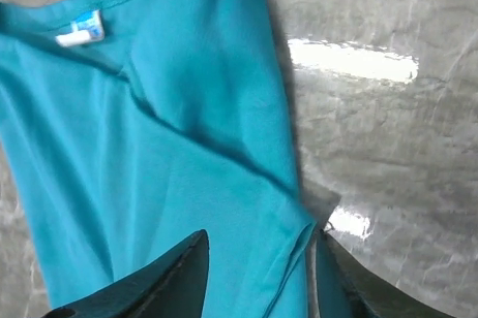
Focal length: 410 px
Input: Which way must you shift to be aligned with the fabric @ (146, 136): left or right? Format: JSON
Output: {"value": "left"}
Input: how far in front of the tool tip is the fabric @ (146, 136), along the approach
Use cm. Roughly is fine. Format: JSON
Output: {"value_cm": 7}
